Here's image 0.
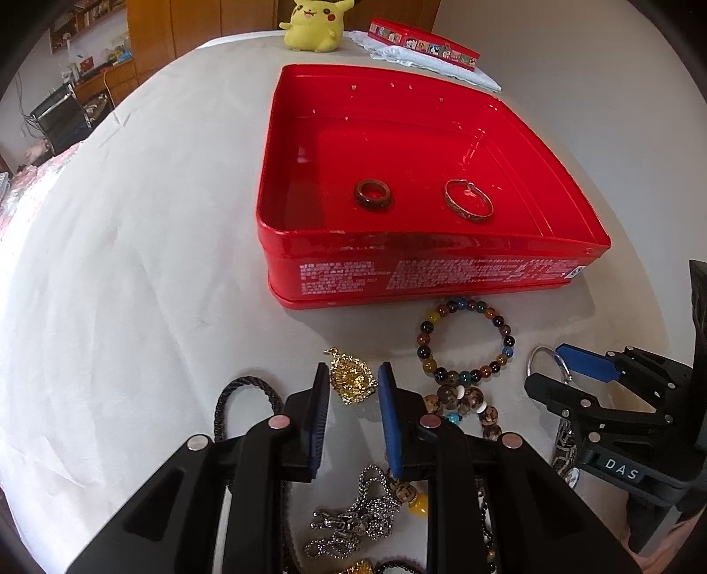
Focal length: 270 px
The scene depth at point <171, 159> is 7.7 in.
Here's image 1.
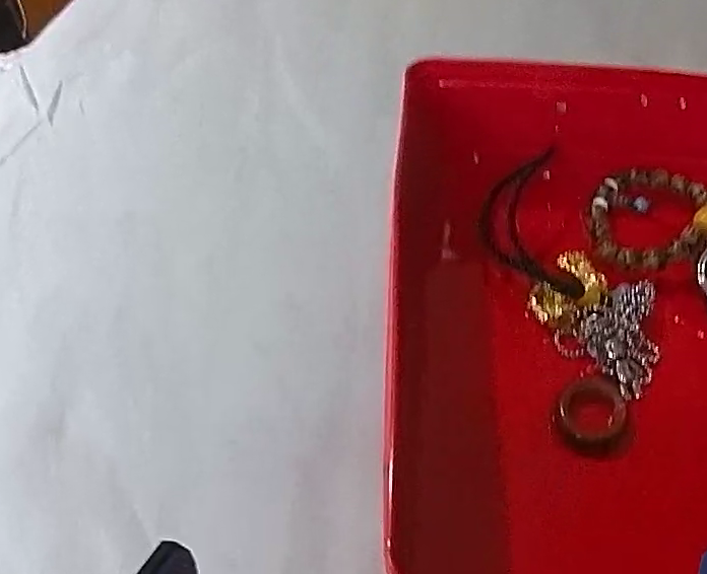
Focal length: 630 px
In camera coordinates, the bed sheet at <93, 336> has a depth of 10.6 in.
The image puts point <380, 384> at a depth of 9.3 in.
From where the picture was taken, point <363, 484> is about 8.3 in away.
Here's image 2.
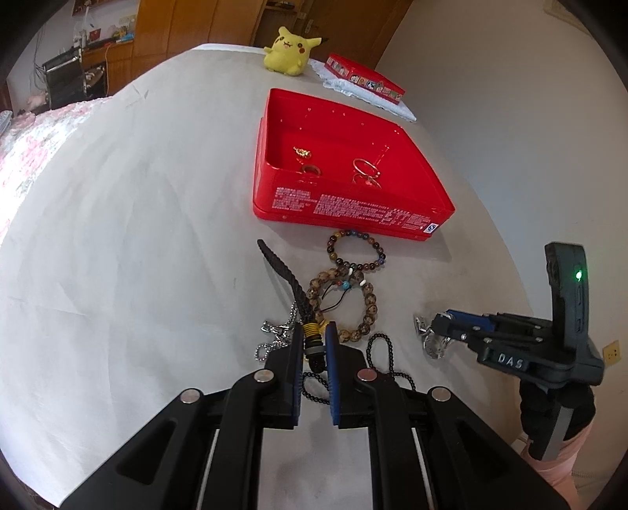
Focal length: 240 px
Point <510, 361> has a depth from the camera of 4.6 in.
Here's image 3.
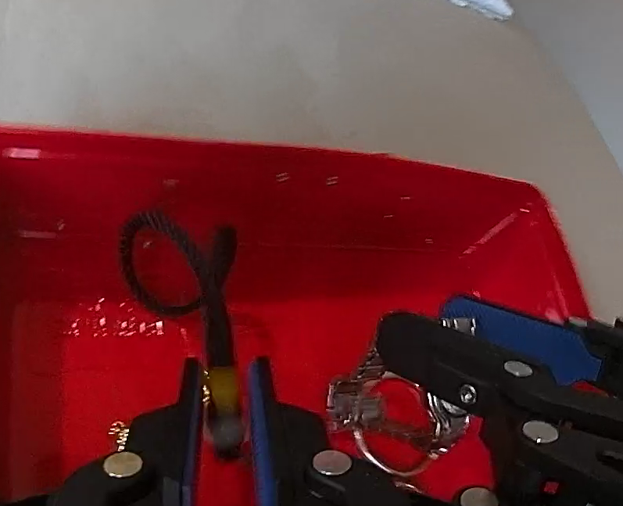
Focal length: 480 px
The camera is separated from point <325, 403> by 7.6 in.
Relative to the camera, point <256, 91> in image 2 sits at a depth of 16.3 in.
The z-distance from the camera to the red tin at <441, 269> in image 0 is 5.2 in.
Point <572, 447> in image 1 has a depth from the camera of 8.3 in.
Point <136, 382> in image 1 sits 9.8 in from the camera.
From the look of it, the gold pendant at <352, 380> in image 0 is 5.3 in from the camera.
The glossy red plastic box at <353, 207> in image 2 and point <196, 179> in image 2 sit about 7.2 in from each other.
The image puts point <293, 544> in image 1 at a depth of 7.8 in.
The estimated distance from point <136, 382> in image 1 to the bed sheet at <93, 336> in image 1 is 1.5 in.
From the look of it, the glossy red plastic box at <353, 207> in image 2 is 9.7 in from the camera.
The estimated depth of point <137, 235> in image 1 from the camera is 12.2 in.
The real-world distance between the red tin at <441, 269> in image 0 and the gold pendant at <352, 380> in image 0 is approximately 2.9 in.
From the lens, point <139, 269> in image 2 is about 6.7 in away.
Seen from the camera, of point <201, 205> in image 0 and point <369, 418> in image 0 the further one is point <201, 205> in image 0.
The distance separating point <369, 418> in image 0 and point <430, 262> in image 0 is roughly 3.3 in.
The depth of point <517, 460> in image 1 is 8.3 in.
